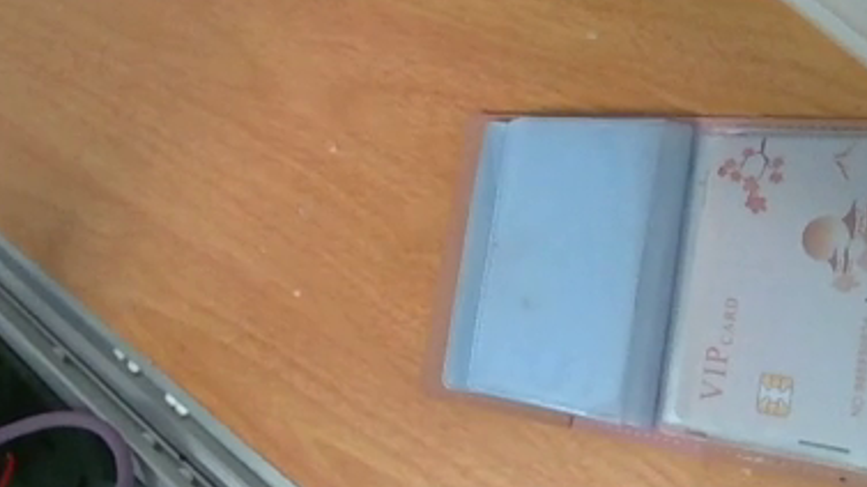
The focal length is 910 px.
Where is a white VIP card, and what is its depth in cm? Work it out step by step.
Pixel: (794, 274)
Endpoints: (771, 450), (815, 129)
Apparent size = √((815 - 771)² + (450 - 129)²) = 324 px
Physical size ≈ 9.3 cm
Depth = focal length × physical size / apparent size = 910 × 9.3 / 324 = 26.1 cm
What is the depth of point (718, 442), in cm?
26.2
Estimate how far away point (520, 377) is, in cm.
29.5
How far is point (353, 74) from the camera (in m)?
0.37
